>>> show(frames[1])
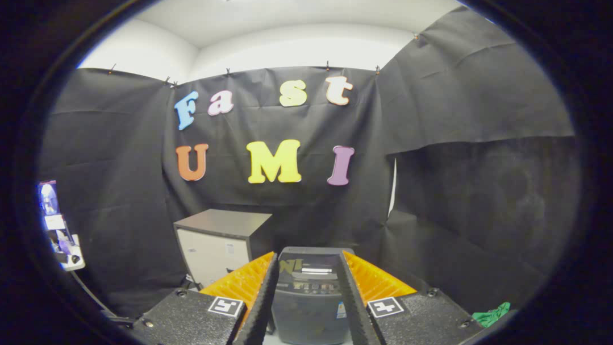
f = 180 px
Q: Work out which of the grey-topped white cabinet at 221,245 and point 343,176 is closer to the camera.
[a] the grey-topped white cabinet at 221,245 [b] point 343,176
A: [a]
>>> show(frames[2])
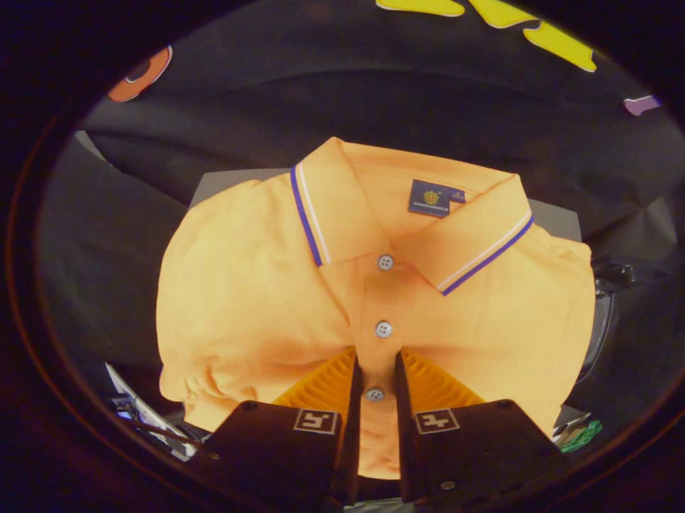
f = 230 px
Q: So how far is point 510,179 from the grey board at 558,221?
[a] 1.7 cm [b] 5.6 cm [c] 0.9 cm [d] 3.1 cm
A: [b]
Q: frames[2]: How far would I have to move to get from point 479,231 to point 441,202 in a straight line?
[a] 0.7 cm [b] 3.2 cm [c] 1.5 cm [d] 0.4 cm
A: [b]
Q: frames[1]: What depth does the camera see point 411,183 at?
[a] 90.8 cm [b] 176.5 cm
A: [a]
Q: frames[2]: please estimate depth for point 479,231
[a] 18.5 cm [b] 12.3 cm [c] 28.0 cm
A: [b]
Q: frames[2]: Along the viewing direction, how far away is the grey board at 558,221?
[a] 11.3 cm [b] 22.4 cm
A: [a]
